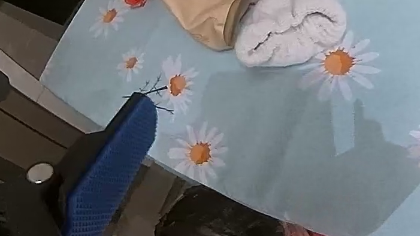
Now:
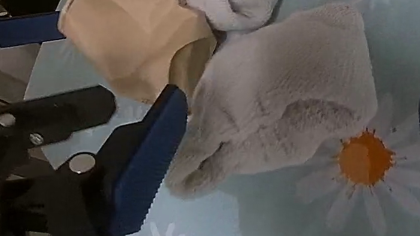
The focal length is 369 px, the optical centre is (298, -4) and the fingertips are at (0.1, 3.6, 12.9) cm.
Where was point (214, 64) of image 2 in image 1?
[262, 1]
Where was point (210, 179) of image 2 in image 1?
[262, 53]
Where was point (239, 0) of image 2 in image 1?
out of view
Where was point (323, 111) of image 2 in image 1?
[323, 20]
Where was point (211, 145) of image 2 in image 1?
[264, 34]
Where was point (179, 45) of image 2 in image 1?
out of view
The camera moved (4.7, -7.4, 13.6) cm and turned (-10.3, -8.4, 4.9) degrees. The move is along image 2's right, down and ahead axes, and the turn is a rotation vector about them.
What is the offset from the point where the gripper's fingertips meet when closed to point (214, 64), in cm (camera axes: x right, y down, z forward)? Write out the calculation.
Same point in image 1: (262, 1)
Lens distortion: small
With the camera's turn undone = (262, 1) rotated by (10.3, 8.4, -4.9) degrees = (314, -65)
Disparity in y = -65 − 64 = -129 px
Pixels from centre = -65 − (-4) = -61 px
Depth = (focal length × move down − pixels from centre × move ahead) / disparity = (369 × (-7.4) − (-61) × 13.6) / (-129) = (-2730.6 − (-829.6)) / (-129) = -1901 / (-129) = 14.7 cm
Right of the camera ≈ -3.5 cm
Down from the camera ≈ 2.8 cm
From the fingertips = (right, down, depth) − fingertips = (-3.5, 2.8, 14.7) − (0.1, 3.6, 12.9) = (-3.6, -0.8, 1.8) cm
If I closed now, would that point be between the fingertips? no
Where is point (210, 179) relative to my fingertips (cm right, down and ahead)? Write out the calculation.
Same point in image 1: (262, 53)
Lens distortion: too large to triangulate
Estimated depth ≈ 12.4 cm
Right of the camera ≈ -3.3 cm
Down from the camera ≈ 6.9 cm
From the fingertips = (right, down, depth) − fingertips = (-3.3, 6.9, 12.4) − (0.1, 3.6, 12.9) = (-3.4, 3.3, -0.5) cm
If I closed now, would that point be between the fingertips? no
